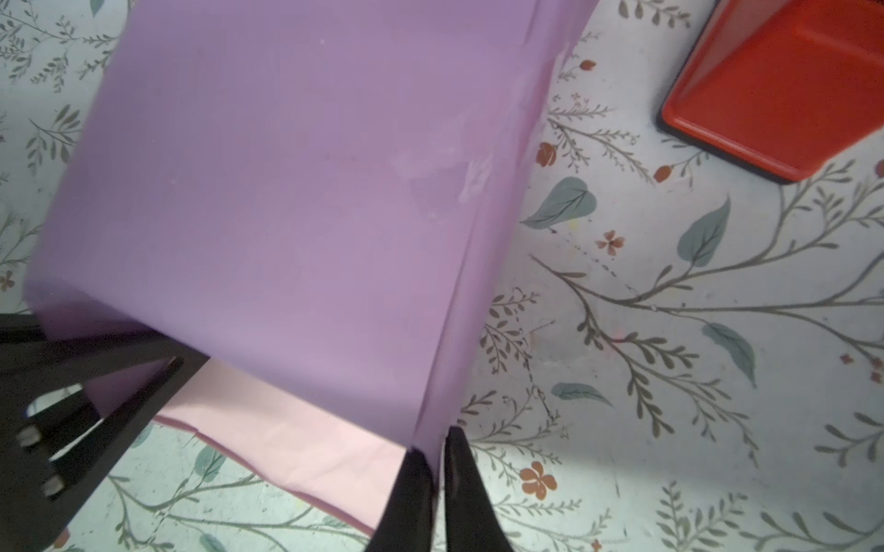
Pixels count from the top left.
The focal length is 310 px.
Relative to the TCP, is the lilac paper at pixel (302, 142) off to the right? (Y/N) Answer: N
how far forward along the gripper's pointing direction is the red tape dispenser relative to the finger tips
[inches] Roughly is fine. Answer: 2 inches
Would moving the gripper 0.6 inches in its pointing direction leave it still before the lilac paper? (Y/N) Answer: Y
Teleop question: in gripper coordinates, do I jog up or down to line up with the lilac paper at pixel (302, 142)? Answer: up
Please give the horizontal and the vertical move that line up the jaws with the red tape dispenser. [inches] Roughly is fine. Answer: right 5 inches, then up 3 inches
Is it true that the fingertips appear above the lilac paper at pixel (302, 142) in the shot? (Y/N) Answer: N
